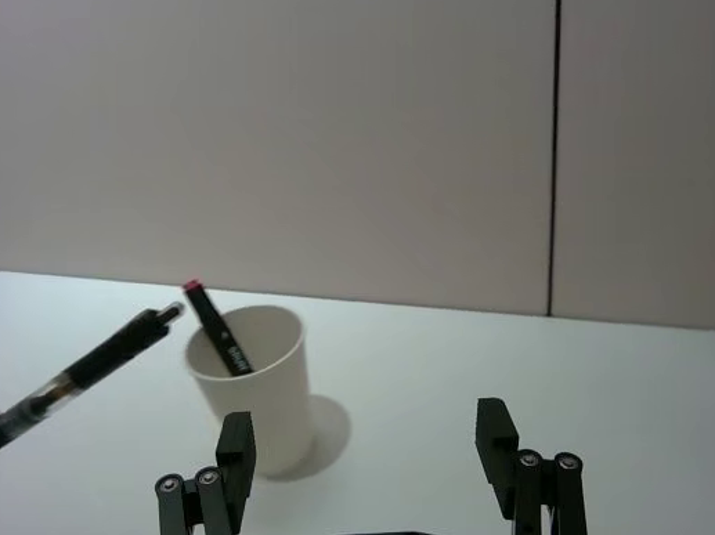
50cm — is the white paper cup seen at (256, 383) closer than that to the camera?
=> yep
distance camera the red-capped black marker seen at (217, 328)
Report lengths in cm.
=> 39.7cm
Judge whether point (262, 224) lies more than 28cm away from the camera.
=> yep
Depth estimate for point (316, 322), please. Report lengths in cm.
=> 58.7cm
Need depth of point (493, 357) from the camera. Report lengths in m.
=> 0.500m
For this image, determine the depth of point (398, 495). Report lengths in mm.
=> 392mm
